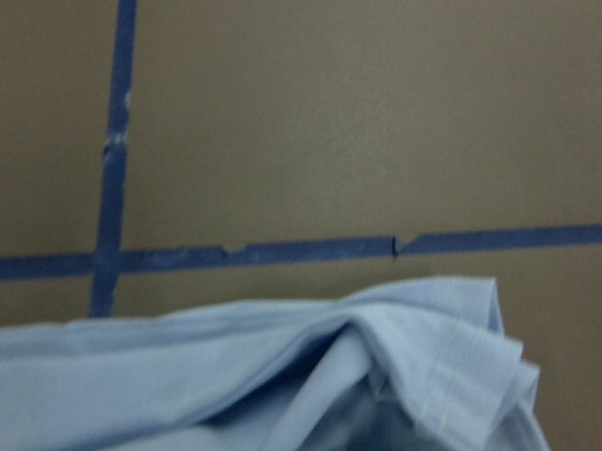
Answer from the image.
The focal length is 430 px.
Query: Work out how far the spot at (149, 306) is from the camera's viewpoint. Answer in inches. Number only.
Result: 6.9
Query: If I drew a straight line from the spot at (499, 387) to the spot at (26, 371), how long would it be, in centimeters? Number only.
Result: 16.8
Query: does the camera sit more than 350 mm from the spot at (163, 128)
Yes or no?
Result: No.
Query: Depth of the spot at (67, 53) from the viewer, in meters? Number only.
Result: 0.224
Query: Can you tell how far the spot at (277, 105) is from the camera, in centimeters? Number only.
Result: 22.5
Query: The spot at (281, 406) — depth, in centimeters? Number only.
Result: 16.1
